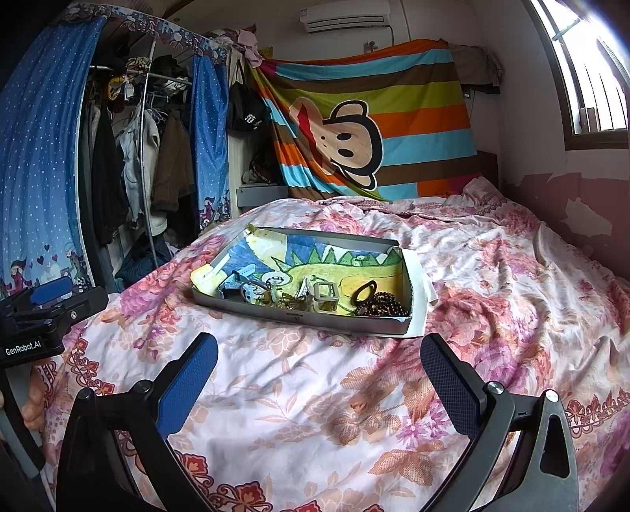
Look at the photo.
<question>Could you check which is nearer to the camera, the spot at pixel (x=287, y=376) or the spot at pixel (x=212, y=167)? Use a full sentence.</question>
<answer>From the camera's viewpoint, the closer of the spot at pixel (x=287, y=376) and the spot at pixel (x=212, y=167) is the spot at pixel (x=287, y=376).</answer>
<question>At what distance from the camera does the spot at pixel (x=253, y=410) appear? Use a full sentence.</question>
<answer>From the viewpoint of this photo, the spot at pixel (x=253, y=410) is 0.194 m away.</answer>
<question>Determine whether the spot at pixel (x=473, y=195) is positioned at a distance of less than 1.9 m from the camera. True or false?</question>
<answer>true</answer>
<question>How far apart, point to point, are the spot at pixel (x=152, y=236) and the spot at pixel (x=212, y=167)? Use a full sentence.</question>
<answer>The distance separating the spot at pixel (x=152, y=236) and the spot at pixel (x=212, y=167) is roughly 0.476 m.</answer>
<question>How much distance lies between the spot at pixel (x=287, y=376) and the spot at pixel (x=326, y=114), point to point? Use a full sentence.</question>
<answer>Measured in 3D, the distance from the spot at pixel (x=287, y=376) to the spot at pixel (x=326, y=114) is 1.683 m.</answer>
<question>Which lies at a shorter distance from the camera: the spot at pixel (x=326, y=114) or the spot at pixel (x=152, y=236)? Use a full sentence.</question>
<answer>Between the spot at pixel (x=326, y=114) and the spot at pixel (x=152, y=236), the one closer to the camera is the spot at pixel (x=152, y=236).</answer>
<question>So how far away from us is the spot at pixel (x=290, y=354) in this picture? Use a full sentence.</question>
<answer>Seen from the camera, the spot at pixel (x=290, y=354) lies at a depth of 0.293 m.</answer>
<question>How far is the spot at pixel (x=473, y=195) from the spot at pixel (x=290, y=354)? Use a full sentence.</question>
<answer>distance from the spot at pixel (x=473, y=195) to the spot at pixel (x=290, y=354) is roughly 1.522 m</answer>
